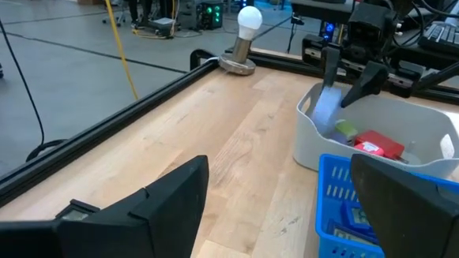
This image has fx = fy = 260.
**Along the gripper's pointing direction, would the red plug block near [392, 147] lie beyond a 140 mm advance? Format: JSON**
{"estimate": true}

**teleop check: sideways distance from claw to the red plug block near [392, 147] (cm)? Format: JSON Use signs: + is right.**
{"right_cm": 18.7}

